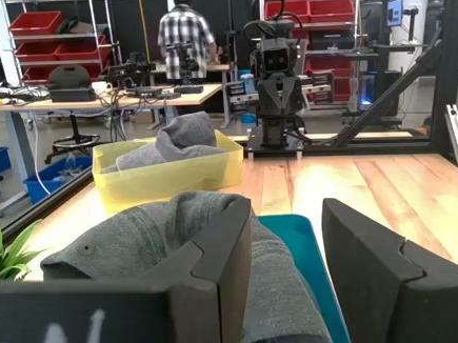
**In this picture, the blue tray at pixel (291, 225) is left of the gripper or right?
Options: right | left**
right

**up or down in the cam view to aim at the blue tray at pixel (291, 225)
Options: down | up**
down

